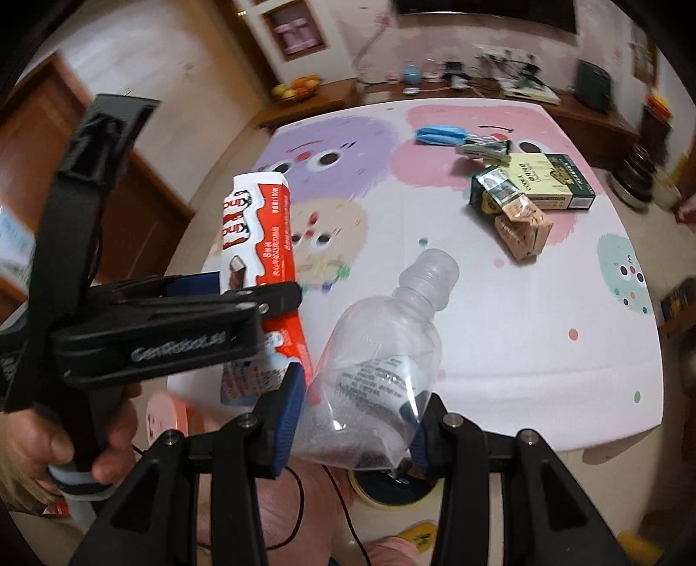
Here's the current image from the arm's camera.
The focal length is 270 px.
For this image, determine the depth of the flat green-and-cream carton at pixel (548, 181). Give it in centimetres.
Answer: 24.0cm
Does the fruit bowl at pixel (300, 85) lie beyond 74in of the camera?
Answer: No
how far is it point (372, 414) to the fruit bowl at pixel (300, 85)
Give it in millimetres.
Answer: 1498mm
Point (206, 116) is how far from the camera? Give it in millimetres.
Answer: 1757mm
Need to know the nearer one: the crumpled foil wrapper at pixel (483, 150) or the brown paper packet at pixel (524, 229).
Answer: The brown paper packet
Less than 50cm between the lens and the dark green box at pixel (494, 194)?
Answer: Yes
